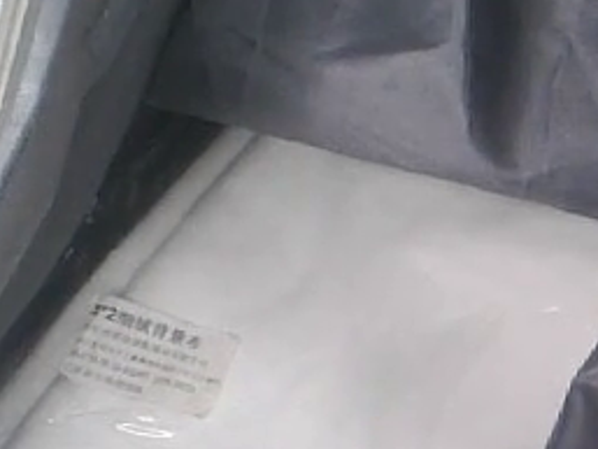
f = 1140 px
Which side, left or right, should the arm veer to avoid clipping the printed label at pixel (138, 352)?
right

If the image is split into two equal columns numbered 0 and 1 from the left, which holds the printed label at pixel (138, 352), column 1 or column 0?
column 0

